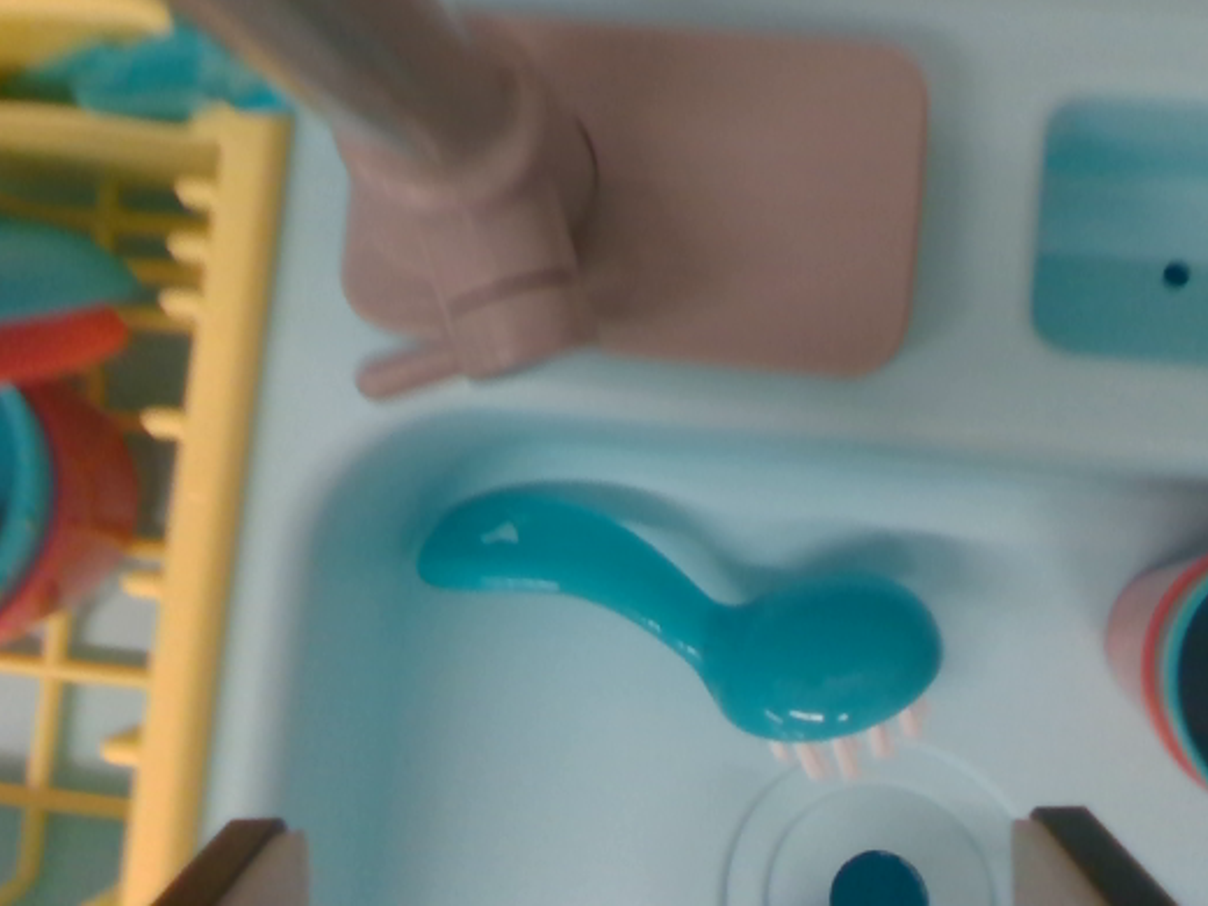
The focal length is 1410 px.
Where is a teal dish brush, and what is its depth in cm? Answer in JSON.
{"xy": [814, 667], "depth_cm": 24.3}
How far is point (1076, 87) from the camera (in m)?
0.218
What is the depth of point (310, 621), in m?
0.227
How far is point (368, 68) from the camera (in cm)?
13.3
